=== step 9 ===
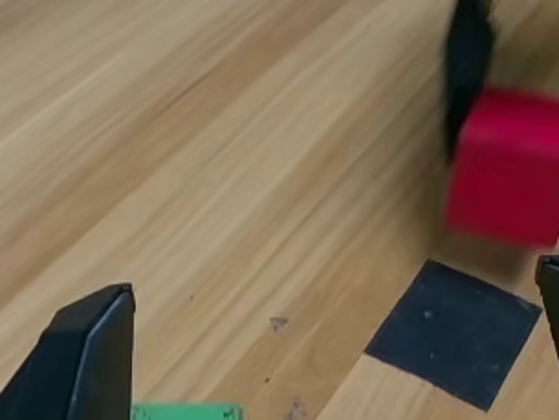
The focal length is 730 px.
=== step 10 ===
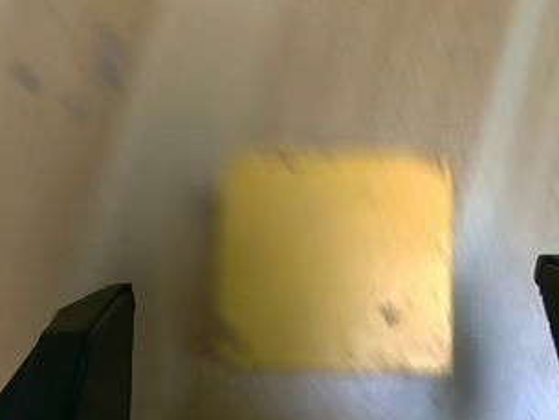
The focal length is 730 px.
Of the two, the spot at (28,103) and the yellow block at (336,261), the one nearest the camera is the yellow block at (336,261).
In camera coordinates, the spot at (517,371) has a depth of 15.8 centimeters.
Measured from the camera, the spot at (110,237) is 15.7 centimeters away.
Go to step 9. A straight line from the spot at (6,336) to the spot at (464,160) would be 18.4 centimeters long.
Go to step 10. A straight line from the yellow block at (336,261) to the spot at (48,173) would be 7.4 centimeters long.
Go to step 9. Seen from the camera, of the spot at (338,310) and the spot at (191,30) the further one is the spot at (191,30).
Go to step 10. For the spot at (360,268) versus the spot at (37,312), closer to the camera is the spot at (360,268).
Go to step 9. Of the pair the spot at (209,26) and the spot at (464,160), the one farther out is the spot at (209,26).
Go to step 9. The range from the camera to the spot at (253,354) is 26.9 centimeters.
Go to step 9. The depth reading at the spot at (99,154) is 35.3 centimeters.
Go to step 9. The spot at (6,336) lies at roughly 27.7 centimeters from the camera.
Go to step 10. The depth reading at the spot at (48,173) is 15.9 centimeters.
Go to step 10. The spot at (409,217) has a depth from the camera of 12.1 centimeters.
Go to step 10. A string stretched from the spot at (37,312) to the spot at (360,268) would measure 7.5 centimeters.
